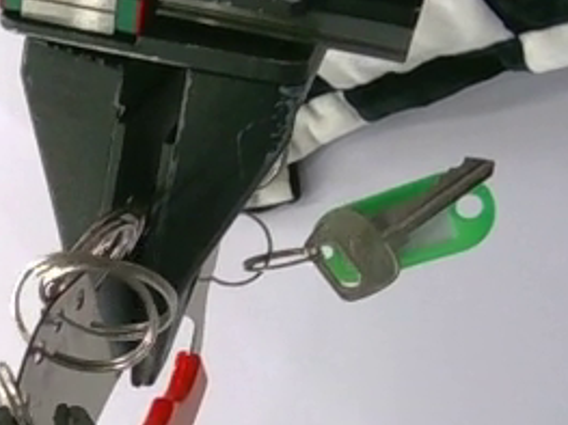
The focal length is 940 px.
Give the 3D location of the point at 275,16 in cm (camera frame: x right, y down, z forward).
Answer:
(-0.3, -3.5, 17.7)

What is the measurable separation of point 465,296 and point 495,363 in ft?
0.187

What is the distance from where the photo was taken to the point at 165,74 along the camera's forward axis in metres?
0.192

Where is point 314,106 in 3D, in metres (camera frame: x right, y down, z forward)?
(0.020, -0.088, 0.831)

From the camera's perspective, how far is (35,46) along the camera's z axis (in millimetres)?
189

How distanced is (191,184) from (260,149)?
15 millimetres

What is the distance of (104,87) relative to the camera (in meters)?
0.186

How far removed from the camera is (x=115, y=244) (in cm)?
19.1

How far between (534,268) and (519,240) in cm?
2.5

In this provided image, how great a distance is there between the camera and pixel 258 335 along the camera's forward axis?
2.727 feet

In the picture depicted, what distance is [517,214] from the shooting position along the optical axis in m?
0.785

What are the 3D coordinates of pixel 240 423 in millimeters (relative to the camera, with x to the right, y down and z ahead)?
(-38, 183, 810)

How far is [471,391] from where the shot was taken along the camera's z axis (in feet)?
2.465

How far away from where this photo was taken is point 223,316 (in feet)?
2.786

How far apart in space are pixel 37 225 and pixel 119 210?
2.522ft

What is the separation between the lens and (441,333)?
2.540ft
